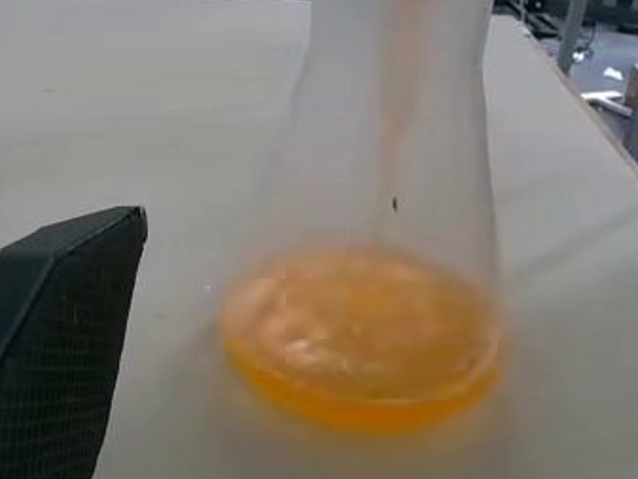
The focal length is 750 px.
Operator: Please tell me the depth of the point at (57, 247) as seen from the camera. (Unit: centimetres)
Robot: 7.8 centimeters
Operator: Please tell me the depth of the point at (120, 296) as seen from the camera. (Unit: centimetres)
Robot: 9.4 centimeters
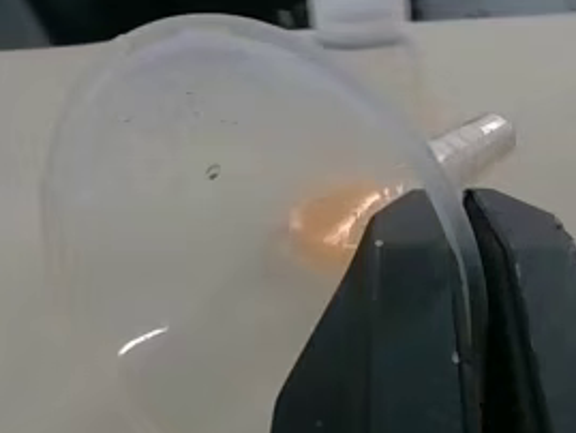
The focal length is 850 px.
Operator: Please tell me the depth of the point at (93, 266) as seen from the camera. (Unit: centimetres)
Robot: 13.9 centimeters
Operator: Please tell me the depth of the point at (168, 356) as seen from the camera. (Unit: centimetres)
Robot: 13.9 centimeters
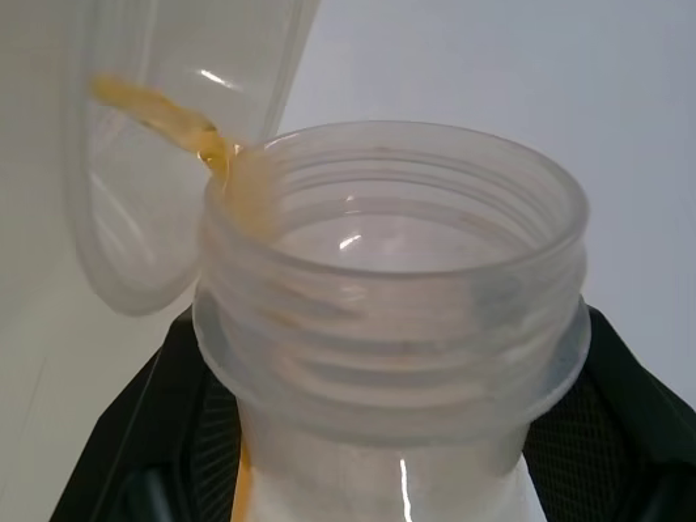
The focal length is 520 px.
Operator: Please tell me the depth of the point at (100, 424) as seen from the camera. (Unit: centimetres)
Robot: 6.2 centimeters
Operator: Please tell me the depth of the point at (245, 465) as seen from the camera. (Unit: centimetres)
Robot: 8.1 centimeters
